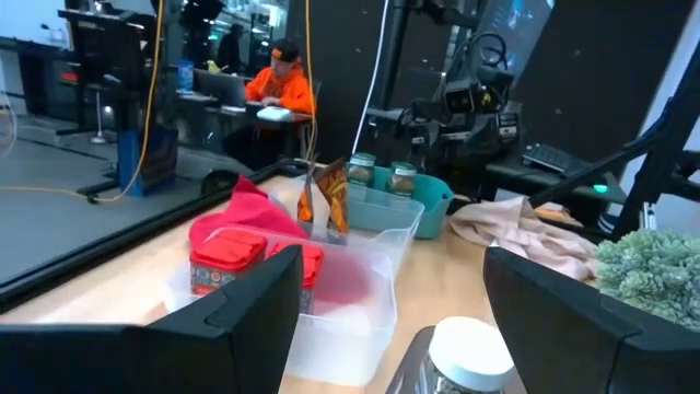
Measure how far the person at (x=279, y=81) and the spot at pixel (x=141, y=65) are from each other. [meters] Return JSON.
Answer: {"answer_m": 0.80}
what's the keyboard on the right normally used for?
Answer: It's used for typing input into a computer.
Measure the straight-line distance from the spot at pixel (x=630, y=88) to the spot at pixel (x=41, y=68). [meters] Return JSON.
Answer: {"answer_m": 5.50}
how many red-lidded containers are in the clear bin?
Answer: There are two red-lidded containers in the clear bin.
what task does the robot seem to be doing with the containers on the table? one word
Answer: Sorting
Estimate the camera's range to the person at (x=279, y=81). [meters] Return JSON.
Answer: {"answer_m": 2.35}
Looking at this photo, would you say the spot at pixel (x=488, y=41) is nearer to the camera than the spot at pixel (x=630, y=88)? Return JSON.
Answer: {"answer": true}
